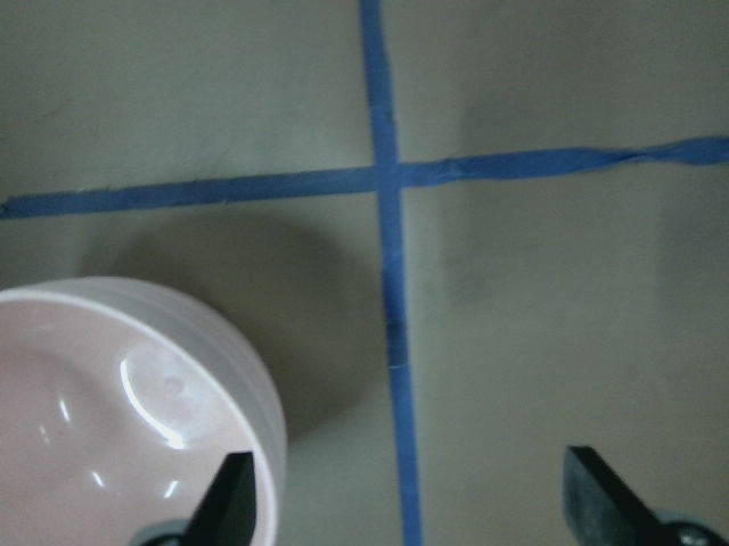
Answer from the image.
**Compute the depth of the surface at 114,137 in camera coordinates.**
Approximately 22.0 cm.

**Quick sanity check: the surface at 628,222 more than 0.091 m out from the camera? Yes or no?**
Yes.

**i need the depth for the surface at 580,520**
Roughly 13.6 cm.

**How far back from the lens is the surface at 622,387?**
Its depth is about 22.2 cm.

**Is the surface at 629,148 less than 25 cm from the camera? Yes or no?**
Yes.

